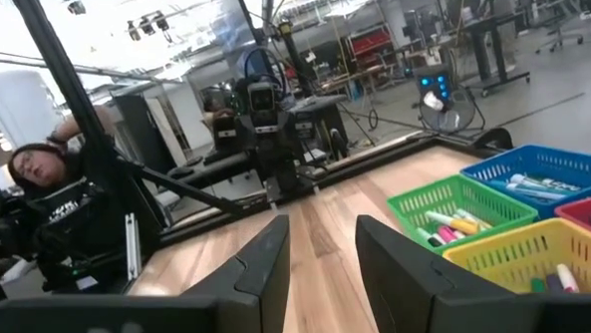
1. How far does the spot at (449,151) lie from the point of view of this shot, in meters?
0.71 metres
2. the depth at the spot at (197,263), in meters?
0.62 metres
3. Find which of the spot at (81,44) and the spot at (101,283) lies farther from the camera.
the spot at (81,44)
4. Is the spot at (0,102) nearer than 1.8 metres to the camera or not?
no
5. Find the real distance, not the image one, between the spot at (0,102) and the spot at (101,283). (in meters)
3.60 metres
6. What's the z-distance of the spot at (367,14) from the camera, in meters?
4.10 metres
